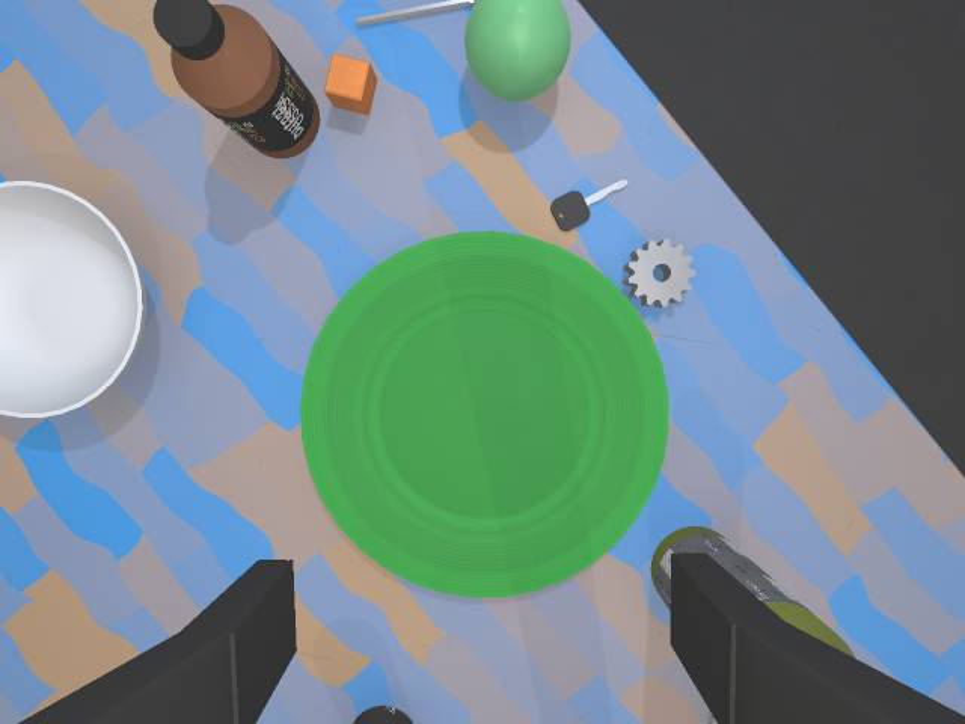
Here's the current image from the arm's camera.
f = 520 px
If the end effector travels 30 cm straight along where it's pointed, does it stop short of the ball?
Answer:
No.
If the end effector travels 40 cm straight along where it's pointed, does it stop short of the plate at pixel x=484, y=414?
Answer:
No.
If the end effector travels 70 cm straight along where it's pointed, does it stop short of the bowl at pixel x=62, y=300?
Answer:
No.
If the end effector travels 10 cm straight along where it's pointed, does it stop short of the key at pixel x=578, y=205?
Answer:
Yes.
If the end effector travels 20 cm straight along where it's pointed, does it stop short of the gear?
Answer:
Yes.
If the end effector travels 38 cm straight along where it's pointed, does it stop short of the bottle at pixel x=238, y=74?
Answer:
No.
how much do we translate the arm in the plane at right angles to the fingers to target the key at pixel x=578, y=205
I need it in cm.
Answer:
7.2 cm to the right and 15.1 cm up.
